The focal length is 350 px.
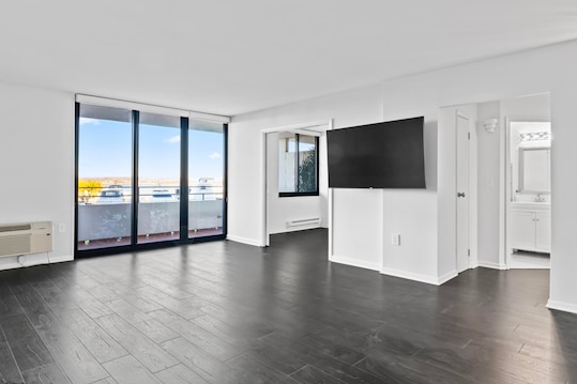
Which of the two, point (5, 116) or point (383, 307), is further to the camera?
point (5, 116)

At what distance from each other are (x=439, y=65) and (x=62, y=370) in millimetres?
4362

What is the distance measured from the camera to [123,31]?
3.01m

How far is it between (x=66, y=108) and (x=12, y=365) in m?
3.98

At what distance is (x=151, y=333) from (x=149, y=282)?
4.69 ft

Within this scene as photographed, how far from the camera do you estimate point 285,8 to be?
259 centimetres

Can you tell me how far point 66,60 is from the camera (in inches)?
148

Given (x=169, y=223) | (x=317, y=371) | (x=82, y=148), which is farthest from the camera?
(x=169, y=223)

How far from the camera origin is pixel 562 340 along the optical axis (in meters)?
2.66

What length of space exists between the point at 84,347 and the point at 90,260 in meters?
3.05

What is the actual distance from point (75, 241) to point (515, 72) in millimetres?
6147

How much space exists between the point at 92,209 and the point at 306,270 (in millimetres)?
3553

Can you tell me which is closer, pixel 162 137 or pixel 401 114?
pixel 401 114

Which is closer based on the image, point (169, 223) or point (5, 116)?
point (5, 116)

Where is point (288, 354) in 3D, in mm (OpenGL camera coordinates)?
(1, -1125, -2439)

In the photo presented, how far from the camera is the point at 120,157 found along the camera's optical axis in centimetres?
577

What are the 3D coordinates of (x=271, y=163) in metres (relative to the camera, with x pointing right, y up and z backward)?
(-0.37, 0.63, -7.51)

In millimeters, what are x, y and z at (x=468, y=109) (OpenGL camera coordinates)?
(2525, 1159, -4831)

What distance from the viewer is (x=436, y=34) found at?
306 centimetres

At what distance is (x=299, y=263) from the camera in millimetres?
5113

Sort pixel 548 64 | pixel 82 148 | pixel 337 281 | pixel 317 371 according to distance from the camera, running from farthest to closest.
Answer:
pixel 82 148 → pixel 337 281 → pixel 548 64 → pixel 317 371

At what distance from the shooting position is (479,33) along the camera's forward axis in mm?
3029

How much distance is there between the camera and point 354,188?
485 cm
